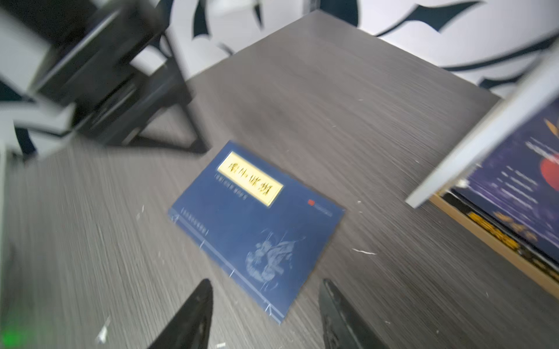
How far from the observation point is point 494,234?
17.6cm

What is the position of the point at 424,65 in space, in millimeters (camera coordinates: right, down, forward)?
(289, -191, 358)

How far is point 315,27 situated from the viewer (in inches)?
18.00

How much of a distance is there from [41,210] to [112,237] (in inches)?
5.31

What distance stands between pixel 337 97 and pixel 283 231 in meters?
0.242

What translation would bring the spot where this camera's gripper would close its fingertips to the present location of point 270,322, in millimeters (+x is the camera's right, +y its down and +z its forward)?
(5, 88, 104)

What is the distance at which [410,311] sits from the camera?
189 mm

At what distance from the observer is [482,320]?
0.181m

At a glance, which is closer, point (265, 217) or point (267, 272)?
point (267, 272)

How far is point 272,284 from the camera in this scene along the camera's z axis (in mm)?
205

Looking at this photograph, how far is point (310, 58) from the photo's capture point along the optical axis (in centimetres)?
40.1

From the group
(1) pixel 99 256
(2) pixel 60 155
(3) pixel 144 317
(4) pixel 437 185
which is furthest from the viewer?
(2) pixel 60 155

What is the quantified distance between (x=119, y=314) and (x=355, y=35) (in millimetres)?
592

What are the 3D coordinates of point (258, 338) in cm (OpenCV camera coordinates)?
(-0.7, 14.9, 19.3)

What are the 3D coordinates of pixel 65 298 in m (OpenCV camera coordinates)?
(-0.233, 0.132, 0.227)

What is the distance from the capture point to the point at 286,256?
0.710 ft

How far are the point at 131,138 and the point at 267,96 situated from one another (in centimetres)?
26.7

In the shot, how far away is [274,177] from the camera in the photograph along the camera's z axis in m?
0.262

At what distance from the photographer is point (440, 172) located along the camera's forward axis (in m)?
0.179

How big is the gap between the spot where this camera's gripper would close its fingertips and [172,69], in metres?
0.122

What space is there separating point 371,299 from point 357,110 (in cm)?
25.3

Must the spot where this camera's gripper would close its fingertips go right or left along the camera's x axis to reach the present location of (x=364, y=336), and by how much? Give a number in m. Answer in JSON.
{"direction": "right", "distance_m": 0.033}

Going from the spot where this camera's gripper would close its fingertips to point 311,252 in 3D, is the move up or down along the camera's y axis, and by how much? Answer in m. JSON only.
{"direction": "down", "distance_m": 0.028}

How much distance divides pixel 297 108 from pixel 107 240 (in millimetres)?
331

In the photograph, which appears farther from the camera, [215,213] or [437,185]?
[215,213]

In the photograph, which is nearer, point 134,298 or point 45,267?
point 134,298

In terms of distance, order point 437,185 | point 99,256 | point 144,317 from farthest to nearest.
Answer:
point 99,256 → point 144,317 → point 437,185
